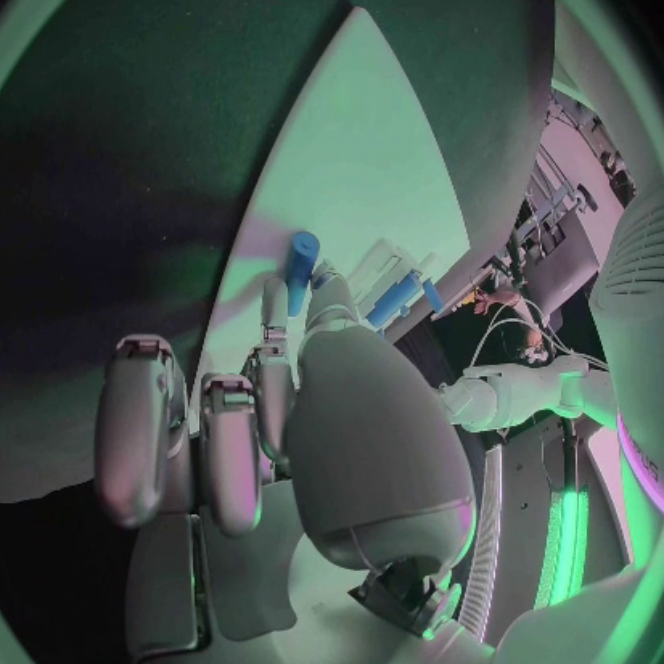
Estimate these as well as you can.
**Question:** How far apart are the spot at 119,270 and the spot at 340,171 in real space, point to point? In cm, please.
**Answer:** Roughly 10.3 cm.

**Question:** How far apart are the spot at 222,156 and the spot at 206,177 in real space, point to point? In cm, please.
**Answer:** Roughly 0.9 cm.

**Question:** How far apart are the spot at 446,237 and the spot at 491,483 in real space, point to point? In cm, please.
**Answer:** Roughly 318.4 cm.

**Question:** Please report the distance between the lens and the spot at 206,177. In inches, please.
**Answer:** Approximately 2.5 in.

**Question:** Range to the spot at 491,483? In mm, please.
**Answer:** It's about 2131 mm away.

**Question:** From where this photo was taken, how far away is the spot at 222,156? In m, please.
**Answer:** 0.061 m.

